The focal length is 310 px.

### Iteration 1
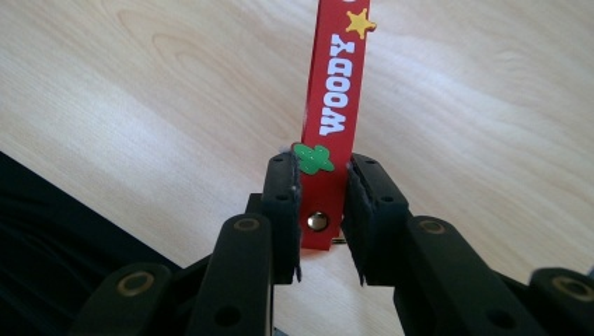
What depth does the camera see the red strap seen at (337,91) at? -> 0.088 m
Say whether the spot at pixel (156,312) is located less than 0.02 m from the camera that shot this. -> No
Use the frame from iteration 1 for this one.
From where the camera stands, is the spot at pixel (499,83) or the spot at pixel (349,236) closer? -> The spot at pixel (349,236)
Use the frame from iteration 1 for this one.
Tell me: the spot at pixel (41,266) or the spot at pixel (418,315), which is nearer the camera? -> The spot at pixel (418,315)

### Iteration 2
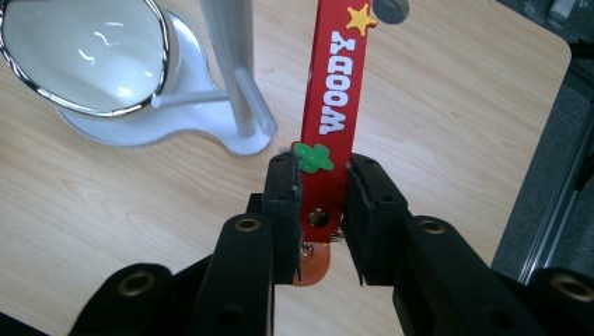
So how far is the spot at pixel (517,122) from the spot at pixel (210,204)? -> 0.395 m
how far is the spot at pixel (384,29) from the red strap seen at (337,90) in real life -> 0.342 m
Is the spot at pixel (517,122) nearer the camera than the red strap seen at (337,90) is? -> No
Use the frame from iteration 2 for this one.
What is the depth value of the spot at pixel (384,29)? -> 0.381 m
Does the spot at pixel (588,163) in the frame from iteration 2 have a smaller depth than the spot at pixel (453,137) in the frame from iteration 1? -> No
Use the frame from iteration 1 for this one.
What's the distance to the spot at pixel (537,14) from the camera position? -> 0.233 m
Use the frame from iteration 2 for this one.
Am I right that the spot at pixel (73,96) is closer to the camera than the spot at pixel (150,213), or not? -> Yes
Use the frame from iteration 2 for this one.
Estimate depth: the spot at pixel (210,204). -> 0.337 m
